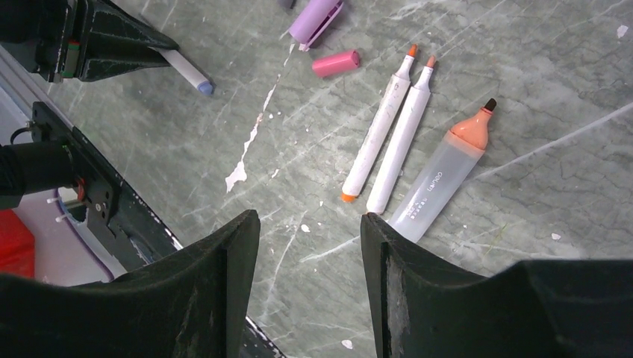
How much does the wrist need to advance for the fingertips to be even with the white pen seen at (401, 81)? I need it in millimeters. 90
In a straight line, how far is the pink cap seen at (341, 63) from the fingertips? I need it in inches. 4.6
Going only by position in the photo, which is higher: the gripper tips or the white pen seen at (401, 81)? the white pen seen at (401, 81)
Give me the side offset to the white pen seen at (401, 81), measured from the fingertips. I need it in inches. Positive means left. -2.1
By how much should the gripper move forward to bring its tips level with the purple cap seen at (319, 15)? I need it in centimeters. 12.8
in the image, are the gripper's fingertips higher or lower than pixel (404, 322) higher
